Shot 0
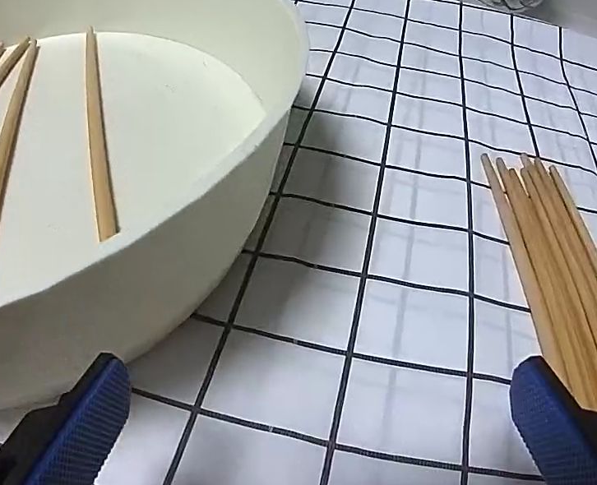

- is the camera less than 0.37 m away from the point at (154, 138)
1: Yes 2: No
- 1: Yes
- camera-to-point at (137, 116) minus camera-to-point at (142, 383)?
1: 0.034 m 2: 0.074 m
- 2: 0.074 m
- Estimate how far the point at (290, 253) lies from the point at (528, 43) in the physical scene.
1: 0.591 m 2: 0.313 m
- 2: 0.313 m
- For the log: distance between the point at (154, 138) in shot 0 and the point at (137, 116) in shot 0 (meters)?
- 0.023 m
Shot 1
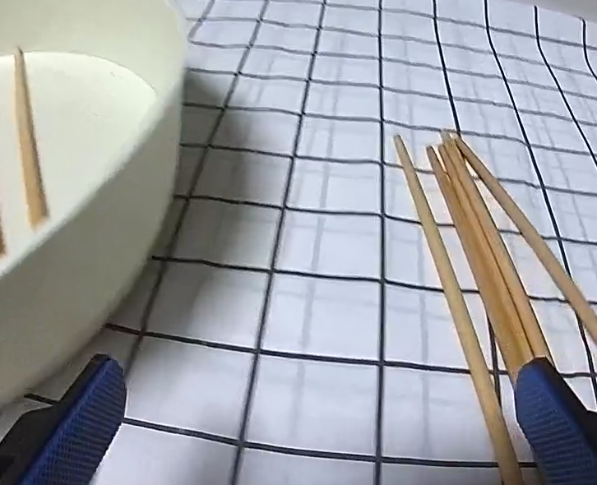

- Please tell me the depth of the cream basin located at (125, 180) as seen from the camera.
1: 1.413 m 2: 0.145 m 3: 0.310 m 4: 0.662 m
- 2: 0.145 m
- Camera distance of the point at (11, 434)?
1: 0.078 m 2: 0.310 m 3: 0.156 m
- 1: 0.078 m
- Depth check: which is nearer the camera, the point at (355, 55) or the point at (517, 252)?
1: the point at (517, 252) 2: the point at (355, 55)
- 1: the point at (517, 252)
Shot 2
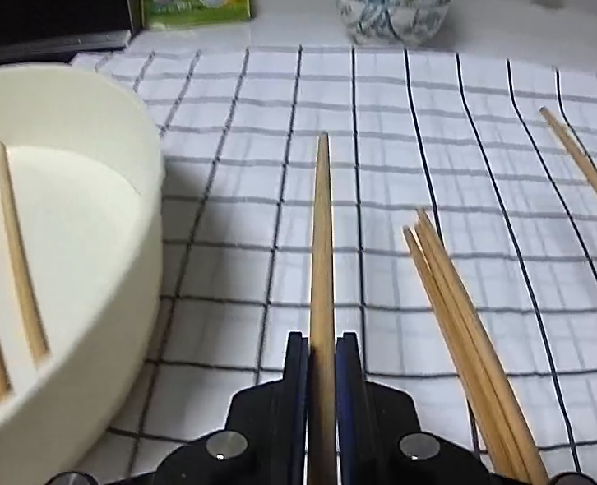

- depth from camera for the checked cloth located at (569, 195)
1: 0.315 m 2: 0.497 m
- 1: 0.315 m
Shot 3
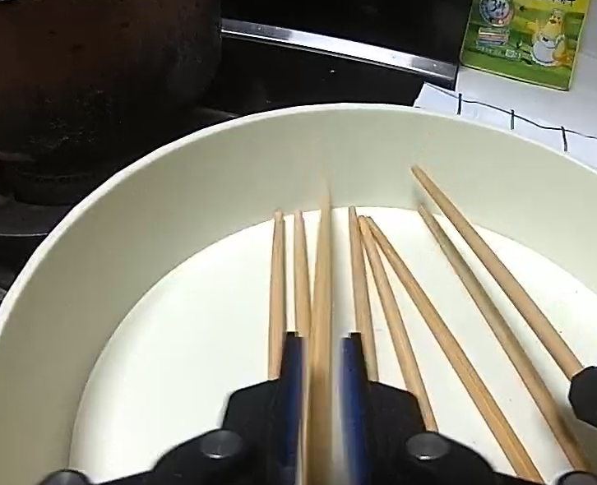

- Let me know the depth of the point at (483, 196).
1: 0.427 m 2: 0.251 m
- 2: 0.251 m
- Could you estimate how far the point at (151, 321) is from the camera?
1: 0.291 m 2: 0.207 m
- 2: 0.207 m
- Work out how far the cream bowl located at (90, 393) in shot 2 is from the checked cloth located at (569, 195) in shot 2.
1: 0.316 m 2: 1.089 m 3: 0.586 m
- 1: 0.316 m
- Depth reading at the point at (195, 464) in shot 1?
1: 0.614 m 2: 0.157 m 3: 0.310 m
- 2: 0.157 m
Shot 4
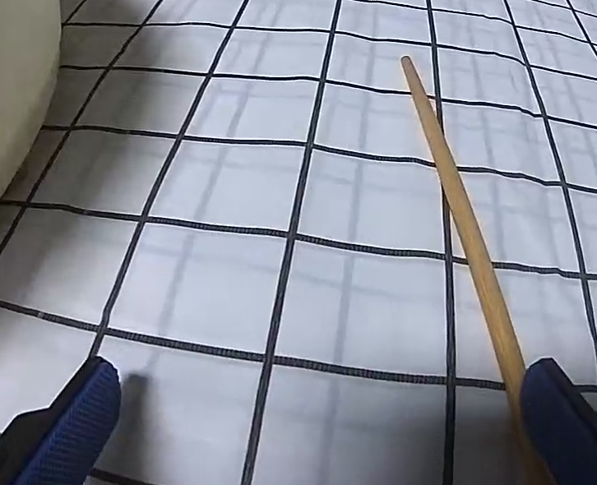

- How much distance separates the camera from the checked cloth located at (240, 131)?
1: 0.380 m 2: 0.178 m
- 2: 0.178 m
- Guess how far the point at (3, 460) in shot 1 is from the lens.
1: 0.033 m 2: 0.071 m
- 2: 0.071 m
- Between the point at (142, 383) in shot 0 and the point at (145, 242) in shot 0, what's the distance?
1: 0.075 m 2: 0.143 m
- 1: 0.075 m
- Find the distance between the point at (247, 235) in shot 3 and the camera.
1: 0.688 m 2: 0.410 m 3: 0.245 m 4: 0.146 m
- 3: 0.245 m
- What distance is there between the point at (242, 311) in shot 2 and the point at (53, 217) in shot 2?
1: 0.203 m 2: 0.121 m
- 2: 0.121 m
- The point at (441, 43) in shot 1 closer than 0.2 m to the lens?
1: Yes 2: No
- 2: No
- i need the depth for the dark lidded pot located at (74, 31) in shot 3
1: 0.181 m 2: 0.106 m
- 1: 0.181 m
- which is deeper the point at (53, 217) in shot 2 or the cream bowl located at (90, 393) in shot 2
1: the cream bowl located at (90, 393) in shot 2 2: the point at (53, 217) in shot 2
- 2: the point at (53, 217) in shot 2
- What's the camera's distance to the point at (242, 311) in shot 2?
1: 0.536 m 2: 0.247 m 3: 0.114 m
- 2: 0.247 m
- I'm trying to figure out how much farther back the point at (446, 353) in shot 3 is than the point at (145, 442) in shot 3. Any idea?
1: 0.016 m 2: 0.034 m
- 2: 0.034 m
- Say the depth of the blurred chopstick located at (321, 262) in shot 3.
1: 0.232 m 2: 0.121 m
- 1: 0.232 m
